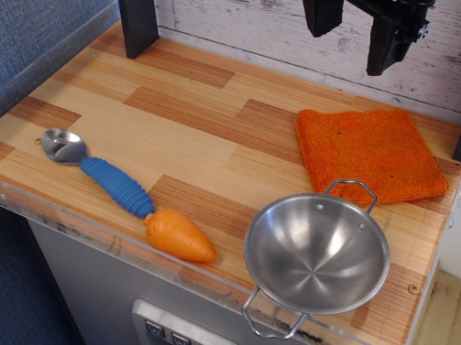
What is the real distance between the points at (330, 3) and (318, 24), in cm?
1.6
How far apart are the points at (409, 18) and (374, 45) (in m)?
0.03
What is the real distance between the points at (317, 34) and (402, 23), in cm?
8.0
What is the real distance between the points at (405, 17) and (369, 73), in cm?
4.8
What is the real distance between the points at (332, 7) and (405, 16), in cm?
7.3
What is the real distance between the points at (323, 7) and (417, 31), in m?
0.08
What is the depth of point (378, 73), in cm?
35.1
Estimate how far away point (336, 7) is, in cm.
38.3
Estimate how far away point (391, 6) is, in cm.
31.9
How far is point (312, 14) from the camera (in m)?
0.37
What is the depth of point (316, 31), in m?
0.39
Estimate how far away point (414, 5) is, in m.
0.30
